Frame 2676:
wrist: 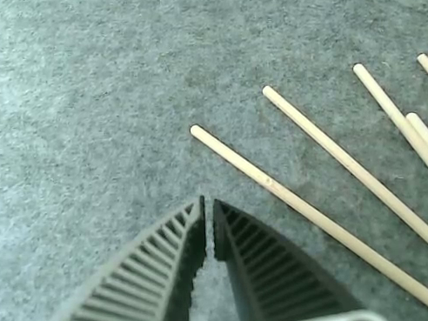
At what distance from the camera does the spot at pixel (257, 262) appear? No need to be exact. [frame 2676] 0.10 m.
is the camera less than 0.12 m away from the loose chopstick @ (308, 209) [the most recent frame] No.
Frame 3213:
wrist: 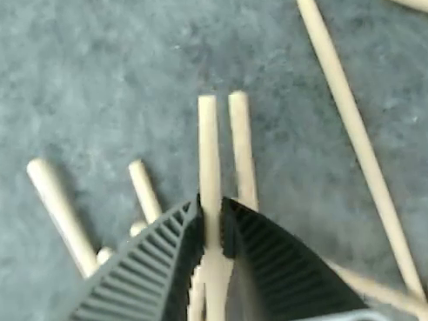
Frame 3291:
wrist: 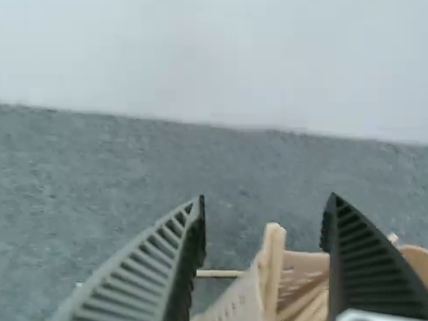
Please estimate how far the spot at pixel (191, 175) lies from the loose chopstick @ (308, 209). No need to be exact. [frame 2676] 0.06 m.
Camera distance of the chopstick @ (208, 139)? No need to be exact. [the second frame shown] 0.13 m.
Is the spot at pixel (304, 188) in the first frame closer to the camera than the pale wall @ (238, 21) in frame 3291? Yes.
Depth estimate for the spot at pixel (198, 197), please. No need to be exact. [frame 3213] 0.12 m.
